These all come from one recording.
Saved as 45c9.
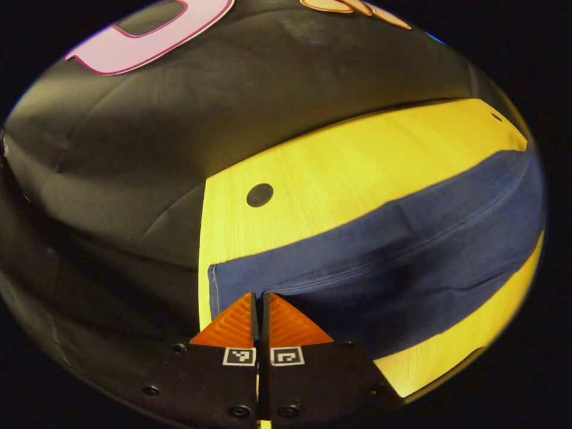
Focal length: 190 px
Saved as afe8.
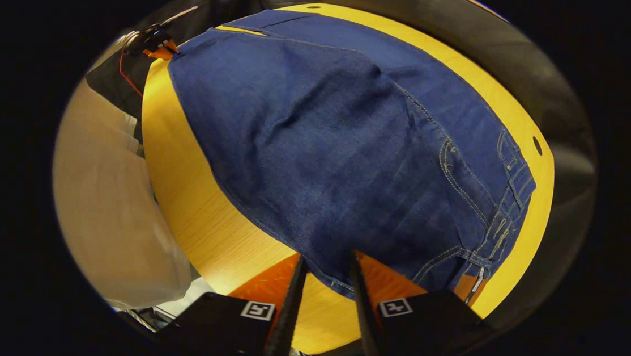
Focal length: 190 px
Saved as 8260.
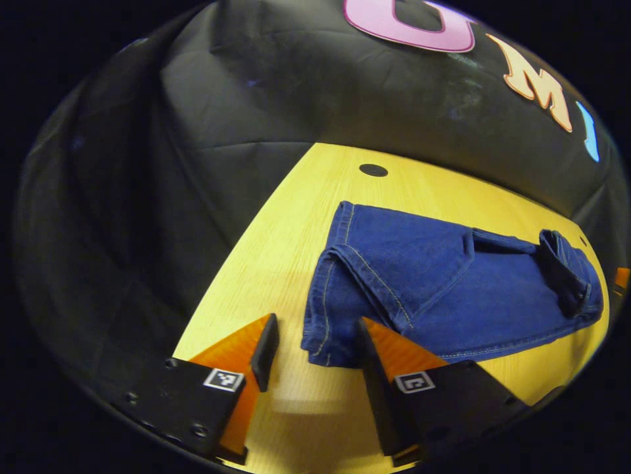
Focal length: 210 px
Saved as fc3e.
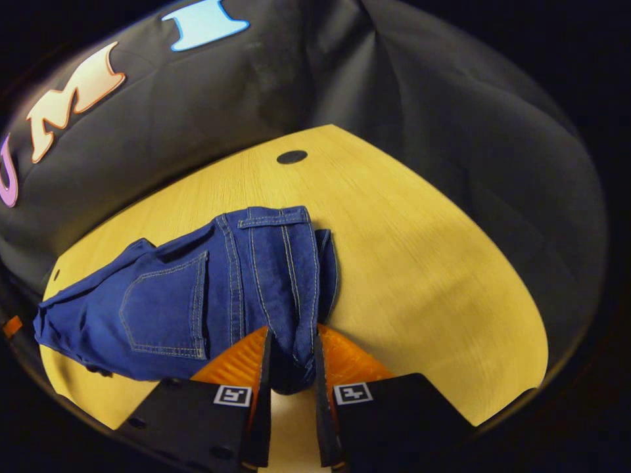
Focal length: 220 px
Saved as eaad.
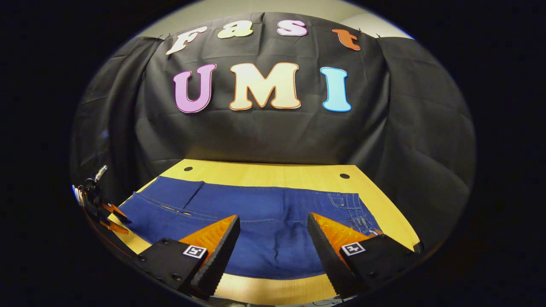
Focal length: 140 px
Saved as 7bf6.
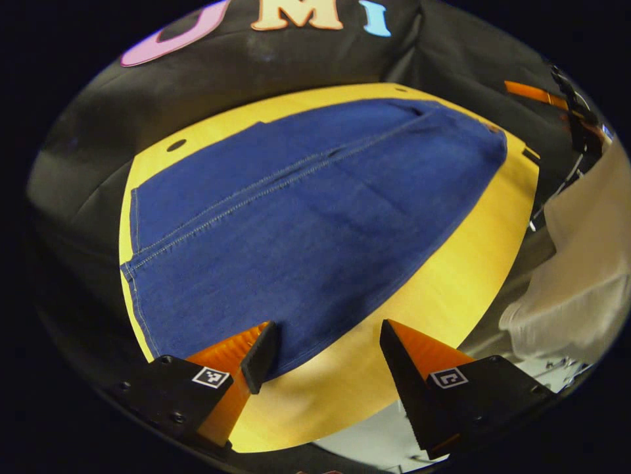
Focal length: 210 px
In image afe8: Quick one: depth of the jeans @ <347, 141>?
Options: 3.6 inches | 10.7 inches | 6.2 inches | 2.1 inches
6.2 inches
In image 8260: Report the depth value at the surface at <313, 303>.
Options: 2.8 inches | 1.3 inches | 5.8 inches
5.8 inches
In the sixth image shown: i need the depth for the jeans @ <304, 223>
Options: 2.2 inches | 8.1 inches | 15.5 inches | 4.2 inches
8.1 inches
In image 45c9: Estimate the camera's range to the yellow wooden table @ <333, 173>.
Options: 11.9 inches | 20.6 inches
11.9 inches
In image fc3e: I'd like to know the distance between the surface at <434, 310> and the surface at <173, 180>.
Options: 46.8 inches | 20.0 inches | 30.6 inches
20.0 inches
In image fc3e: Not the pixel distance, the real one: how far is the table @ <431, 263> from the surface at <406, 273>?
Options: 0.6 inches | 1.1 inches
1.1 inches
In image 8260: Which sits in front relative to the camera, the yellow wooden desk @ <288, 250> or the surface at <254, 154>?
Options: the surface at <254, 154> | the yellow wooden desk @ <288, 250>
the yellow wooden desk @ <288, 250>
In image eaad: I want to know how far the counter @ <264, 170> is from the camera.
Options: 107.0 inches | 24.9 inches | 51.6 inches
24.9 inches
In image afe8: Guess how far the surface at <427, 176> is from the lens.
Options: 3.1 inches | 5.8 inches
5.8 inches
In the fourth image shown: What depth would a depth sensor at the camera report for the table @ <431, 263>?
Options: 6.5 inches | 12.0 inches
6.5 inches
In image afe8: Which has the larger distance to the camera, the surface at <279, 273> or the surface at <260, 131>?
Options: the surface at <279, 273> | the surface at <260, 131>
the surface at <260, 131>
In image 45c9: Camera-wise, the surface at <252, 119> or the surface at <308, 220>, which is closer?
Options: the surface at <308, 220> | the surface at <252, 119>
the surface at <308, 220>
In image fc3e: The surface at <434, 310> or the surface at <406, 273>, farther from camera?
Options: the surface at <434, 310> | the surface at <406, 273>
the surface at <406, 273>
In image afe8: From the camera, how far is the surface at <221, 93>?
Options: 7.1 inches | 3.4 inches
7.1 inches
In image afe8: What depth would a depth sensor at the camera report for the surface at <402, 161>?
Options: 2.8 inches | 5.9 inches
5.9 inches
